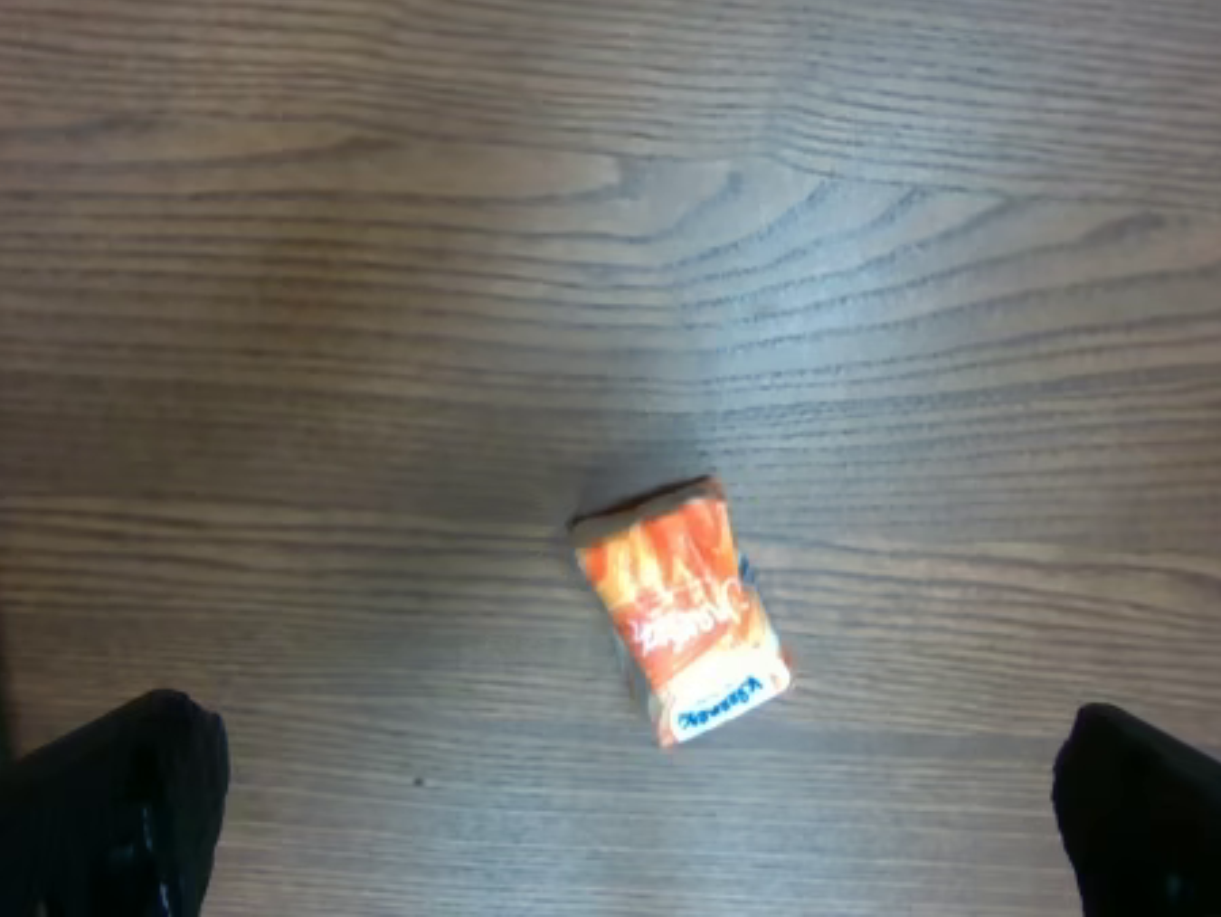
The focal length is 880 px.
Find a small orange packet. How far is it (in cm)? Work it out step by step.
Location: (657, 549)
Edge pixels: (640, 497), (724, 721)
Size in pixels = √((724 - 640)² + (721 - 497)²) = 239 px
Physical size ≈ 7.7 cm
Distance = focal length × physical size / size in pixels = 880 × 7.7 / 239 = 28.4 cm
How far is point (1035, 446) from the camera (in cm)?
31.1
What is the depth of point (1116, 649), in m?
0.324
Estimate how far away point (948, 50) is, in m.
0.290
